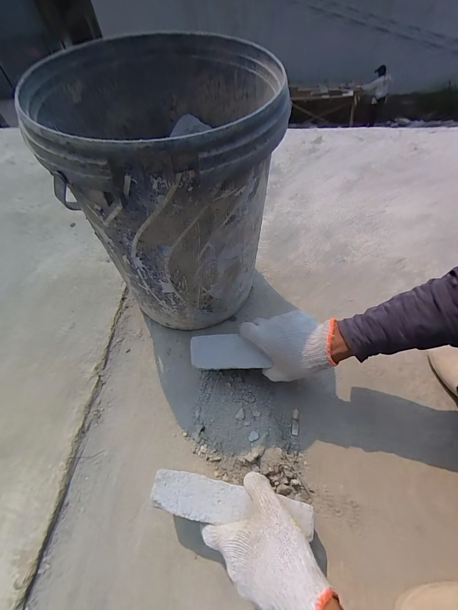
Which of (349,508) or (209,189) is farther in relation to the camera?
(349,508)

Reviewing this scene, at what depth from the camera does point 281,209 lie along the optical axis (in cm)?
75.3

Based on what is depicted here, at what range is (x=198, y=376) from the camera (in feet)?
1.725

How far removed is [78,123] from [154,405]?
0.463 metres

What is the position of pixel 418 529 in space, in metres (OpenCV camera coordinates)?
(0.260, 0.309, 0.388)

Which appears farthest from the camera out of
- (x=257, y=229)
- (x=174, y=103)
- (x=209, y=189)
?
(x=174, y=103)

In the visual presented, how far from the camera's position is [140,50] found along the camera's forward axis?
0.413 metres

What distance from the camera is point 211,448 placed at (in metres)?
0.451

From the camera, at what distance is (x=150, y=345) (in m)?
0.566

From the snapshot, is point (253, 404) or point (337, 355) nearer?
point (337, 355)

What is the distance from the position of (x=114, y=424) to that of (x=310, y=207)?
2.203 ft

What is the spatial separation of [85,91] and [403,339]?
558 millimetres

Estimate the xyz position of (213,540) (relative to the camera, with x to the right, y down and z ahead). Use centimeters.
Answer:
(-1.8, 26.7, 32.0)

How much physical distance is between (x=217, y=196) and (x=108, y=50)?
0.989ft

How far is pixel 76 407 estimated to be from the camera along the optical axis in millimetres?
488

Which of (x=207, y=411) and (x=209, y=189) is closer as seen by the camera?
(x=209, y=189)

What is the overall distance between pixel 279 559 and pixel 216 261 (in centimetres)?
34.6

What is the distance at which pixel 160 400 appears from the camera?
1.671ft

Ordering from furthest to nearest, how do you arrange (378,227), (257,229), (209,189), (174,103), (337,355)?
(378,227)
(174,103)
(257,229)
(337,355)
(209,189)

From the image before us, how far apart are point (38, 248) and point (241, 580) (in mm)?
773

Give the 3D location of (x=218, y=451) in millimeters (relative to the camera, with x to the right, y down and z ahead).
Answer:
(-17, 232, 447)

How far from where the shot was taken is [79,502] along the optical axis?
43.0 centimetres

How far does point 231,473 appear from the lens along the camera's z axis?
440mm
